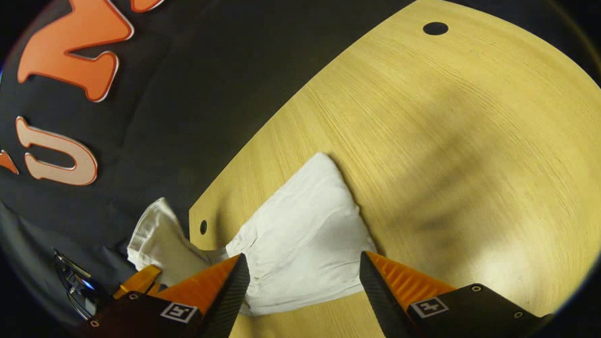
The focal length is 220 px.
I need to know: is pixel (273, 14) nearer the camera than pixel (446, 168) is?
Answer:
No.
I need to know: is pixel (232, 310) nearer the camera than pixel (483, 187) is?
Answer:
Yes.
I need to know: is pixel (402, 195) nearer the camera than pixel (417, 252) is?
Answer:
No.
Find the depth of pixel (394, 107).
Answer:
316mm.
